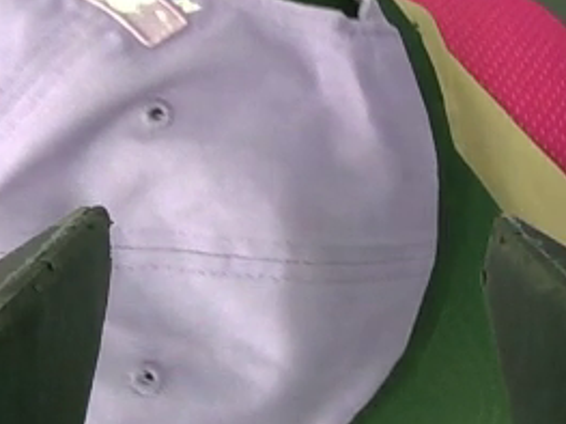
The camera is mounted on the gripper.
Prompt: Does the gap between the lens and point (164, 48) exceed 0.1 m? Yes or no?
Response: yes

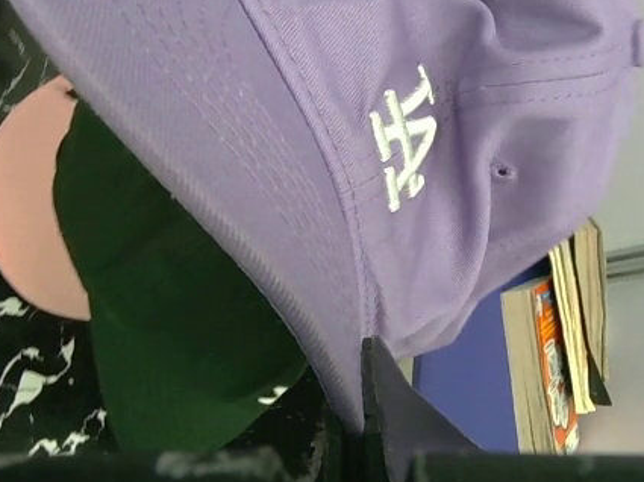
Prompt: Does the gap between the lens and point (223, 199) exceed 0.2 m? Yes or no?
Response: no

